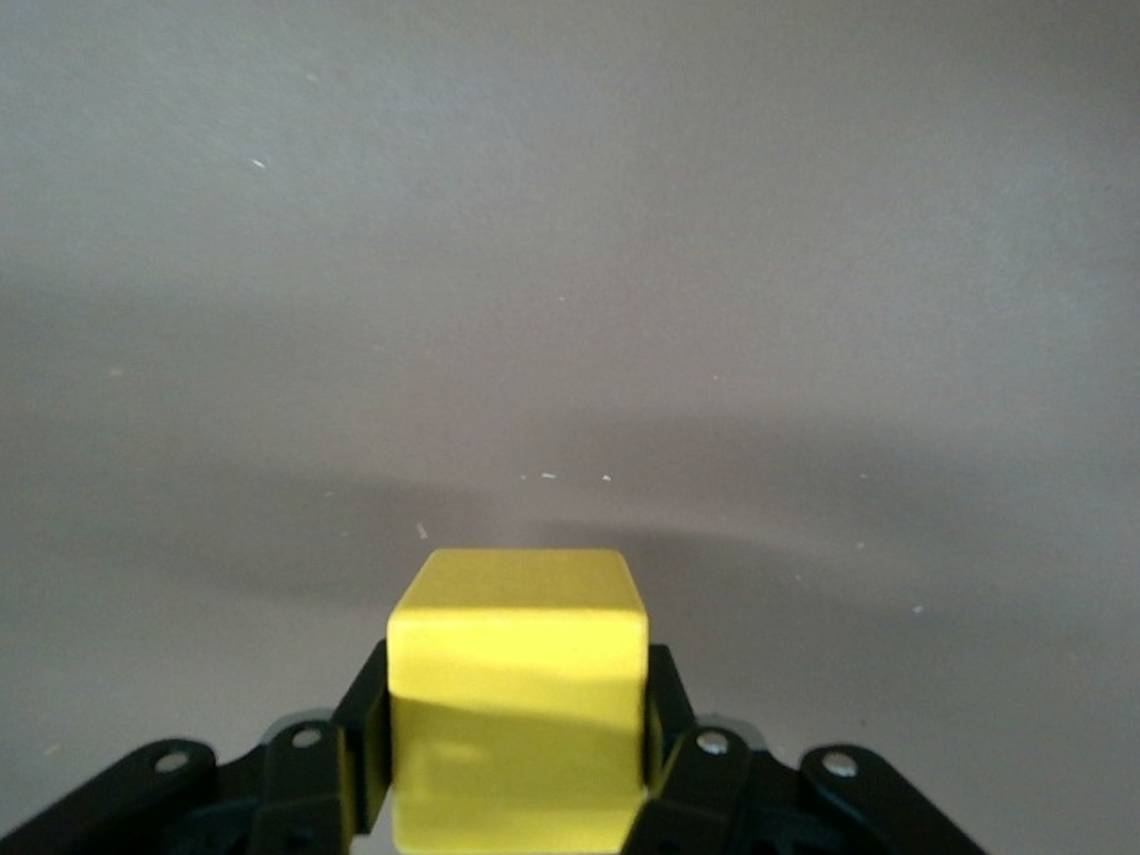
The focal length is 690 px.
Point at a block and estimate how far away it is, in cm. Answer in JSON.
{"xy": [517, 645], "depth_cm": 13.2}
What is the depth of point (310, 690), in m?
0.279
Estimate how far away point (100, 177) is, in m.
0.240
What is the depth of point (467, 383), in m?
0.250
